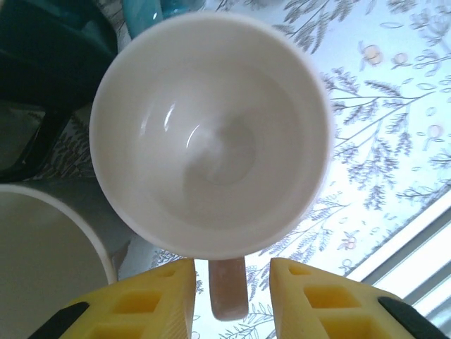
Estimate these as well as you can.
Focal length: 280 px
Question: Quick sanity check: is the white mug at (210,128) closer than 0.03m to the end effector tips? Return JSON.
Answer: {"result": false}

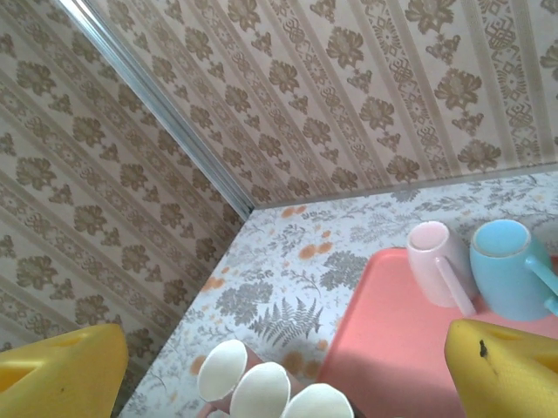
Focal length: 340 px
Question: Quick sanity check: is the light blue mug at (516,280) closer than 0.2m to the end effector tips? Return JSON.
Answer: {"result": false}

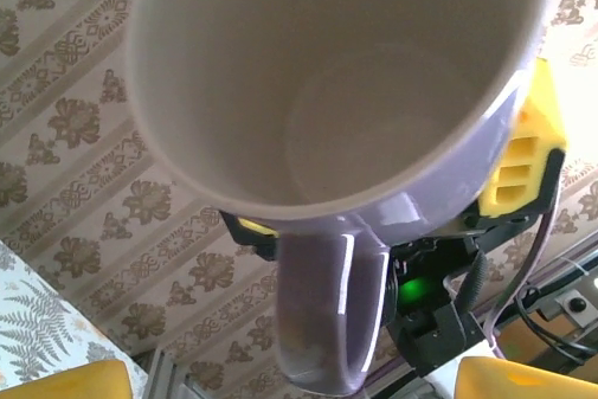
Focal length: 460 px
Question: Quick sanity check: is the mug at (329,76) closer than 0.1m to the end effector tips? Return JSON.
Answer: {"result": true}

